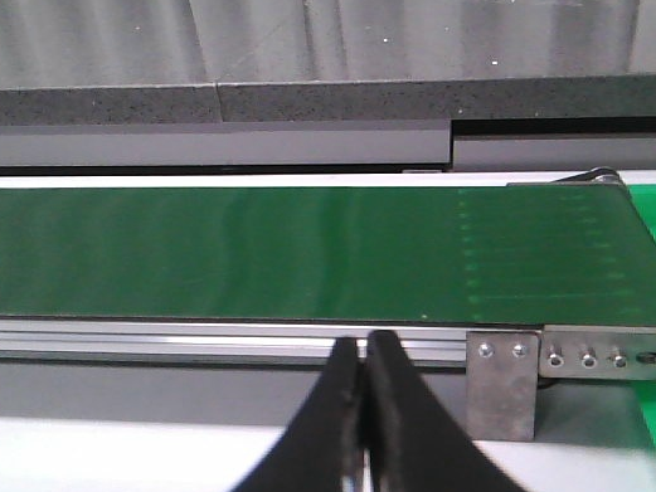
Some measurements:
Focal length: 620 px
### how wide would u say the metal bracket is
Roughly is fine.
around 3 centimetres

